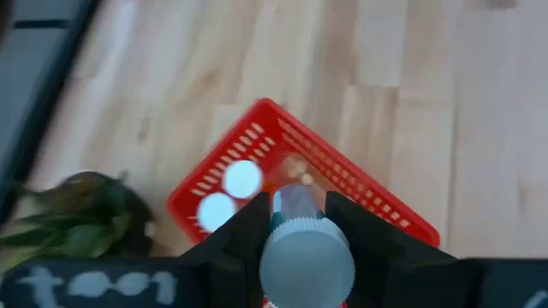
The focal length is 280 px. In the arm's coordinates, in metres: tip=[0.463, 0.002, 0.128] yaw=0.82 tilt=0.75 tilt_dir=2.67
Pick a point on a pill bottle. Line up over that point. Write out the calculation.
Pill bottle: pixel (298, 205)
Spot straight below the gripper: (301, 205)
Error right in the image ≈ 0.002 m
Error up in the image ≈ -0.004 m
Image right, in the arm's axes = (cos(yaw), sin(yaw)) = (cos(0.82), sin(0.82)) = (0.682, 0.731)
Image up, in the arm's axes = (-sin(yaw), cos(yaw)) = (-0.731, 0.682)
Move = error right × image right + error up × image up = 0.002 × (0.682, 0.731) + (-0.004) × (-0.731, 0.682) = (0.004, -0.001) m
Target = tip + move = (0.463, 0.002) + (0.004, -0.001) = (0.467, 0.001) m
Distance to move = √(0.004² + (-0.001)²) = 0.004 m
Already lined up (within 0.02 m)? 0.004 < 0.02, so yes
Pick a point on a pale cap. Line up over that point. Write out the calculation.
Pale cap: pixel (306, 258)
Spot straight below the gripper: (301, 205)
Error right in the image ≈ 0.006 m
Error up in the image ≈ -0.021 m
Image right, in the arm's axes = (cos(yaw), sin(yaw)) = (cos(0.82), sin(0.82)) = (0.682, 0.731)
Image up, in the arm's axes = (-sin(yaw), cos(yaw)) = (-0.731, 0.682)
Move = error right × image right + error up × image up = 0.006 × (0.682, 0.731) + (-0.021) × (-0.731, 0.682) = (0.019, -0.010) m
Target = tip + move = (0.463, 0.002) + (0.019, -0.010) = (0.482, -0.008) m
Distance to move = √(0.019² + (-0.010)²) = 0.021 m
Already lined up (within 0.02 m)? 0.021 ≥ 0.02, so no
